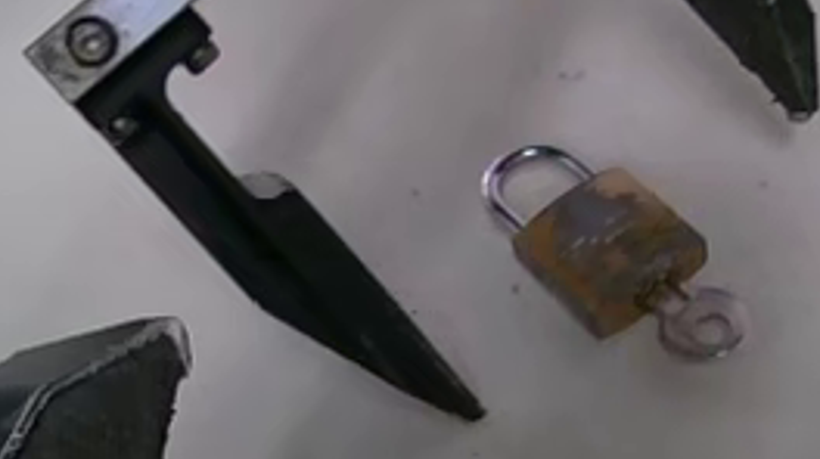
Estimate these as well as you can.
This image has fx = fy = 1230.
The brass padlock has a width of 2.3 cm.
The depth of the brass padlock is 19.6 cm.
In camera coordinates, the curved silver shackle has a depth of 21.6 cm.
